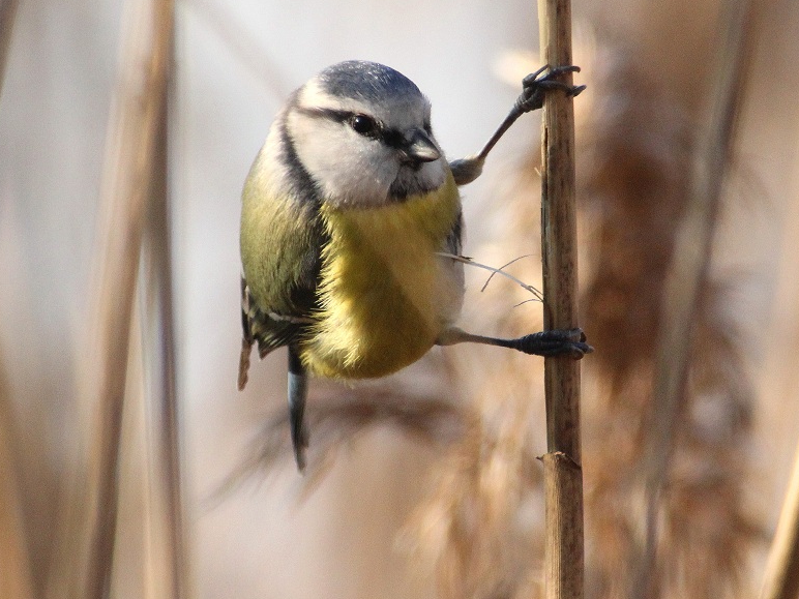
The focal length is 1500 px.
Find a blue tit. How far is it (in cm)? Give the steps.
Location: (361, 235)
Opposite edges: (302, 467), (398, 76)
Size in the image = sqrt((398 - 302)**2 + (467 - 76)**2) = 403 px
True size ~ 9.3 cm
Distance = focal length * true size / size in the image = 1500 * 9.3 / 403 = 34.6 cm
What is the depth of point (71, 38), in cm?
42.2
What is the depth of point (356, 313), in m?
0.35
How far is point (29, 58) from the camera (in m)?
0.41
